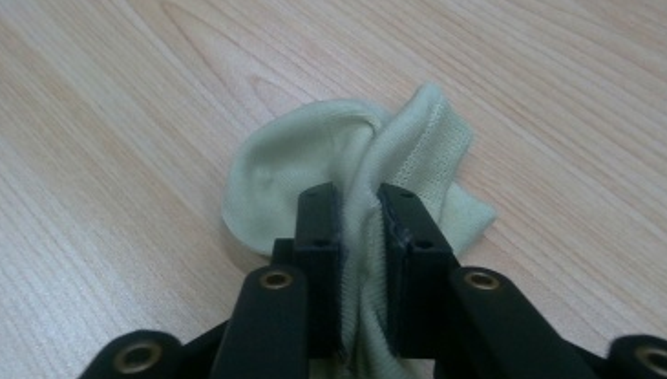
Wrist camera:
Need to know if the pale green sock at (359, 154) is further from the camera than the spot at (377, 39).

No.

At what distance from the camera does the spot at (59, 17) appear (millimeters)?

About 140mm.

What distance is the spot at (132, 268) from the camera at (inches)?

About 4.1in.

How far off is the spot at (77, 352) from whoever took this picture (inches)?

About 3.7in.

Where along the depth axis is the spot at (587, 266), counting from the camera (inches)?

About 4.8in.

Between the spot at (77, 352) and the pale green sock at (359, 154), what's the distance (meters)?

About 0.086m.

